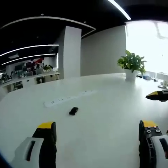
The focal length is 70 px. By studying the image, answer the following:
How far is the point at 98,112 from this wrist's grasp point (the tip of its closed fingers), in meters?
0.125

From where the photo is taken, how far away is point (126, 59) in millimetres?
736

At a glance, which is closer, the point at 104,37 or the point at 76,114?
the point at 76,114

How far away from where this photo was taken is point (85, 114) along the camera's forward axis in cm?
22.7

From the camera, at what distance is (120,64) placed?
2.728ft

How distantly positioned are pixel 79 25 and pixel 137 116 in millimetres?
3178

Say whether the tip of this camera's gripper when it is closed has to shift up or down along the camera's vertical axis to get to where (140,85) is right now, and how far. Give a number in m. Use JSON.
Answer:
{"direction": "up", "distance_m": 0.053}

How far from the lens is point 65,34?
83.41 inches

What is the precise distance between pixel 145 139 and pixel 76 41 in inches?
114.65

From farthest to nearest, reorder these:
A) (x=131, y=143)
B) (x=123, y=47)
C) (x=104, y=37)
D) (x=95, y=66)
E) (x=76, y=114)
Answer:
(x=95, y=66) → (x=104, y=37) → (x=123, y=47) → (x=76, y=114) → (x=131, y=143)

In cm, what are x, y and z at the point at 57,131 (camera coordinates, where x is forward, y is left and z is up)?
(15.5, 7.3, -12.0)

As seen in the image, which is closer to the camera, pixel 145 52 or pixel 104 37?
pixel 145 52

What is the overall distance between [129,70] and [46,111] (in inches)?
33.73

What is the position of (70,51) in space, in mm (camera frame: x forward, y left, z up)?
(2425, 495, 1150)

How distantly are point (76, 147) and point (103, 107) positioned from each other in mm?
180

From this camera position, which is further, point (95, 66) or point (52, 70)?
point (52, 70)

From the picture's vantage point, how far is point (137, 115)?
0.182m

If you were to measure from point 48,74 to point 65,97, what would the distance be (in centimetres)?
218.6

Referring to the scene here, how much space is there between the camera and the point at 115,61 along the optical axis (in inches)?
89.18

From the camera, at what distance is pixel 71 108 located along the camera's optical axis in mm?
266

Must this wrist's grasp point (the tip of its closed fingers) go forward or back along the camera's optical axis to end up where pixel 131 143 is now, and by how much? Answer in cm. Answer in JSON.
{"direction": "back", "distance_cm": 2.6}

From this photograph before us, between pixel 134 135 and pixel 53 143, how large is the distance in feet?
0.568

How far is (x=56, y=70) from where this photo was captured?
14.575 ft

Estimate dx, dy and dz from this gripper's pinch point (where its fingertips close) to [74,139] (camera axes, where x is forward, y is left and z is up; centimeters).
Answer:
(1.3, 4.4, -6.6)

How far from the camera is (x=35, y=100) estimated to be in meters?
0.340

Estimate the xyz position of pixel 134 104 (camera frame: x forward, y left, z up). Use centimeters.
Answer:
(24.8, -20.8, -8.6)

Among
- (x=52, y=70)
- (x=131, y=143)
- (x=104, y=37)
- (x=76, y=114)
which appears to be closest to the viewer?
(x=131, y=143)
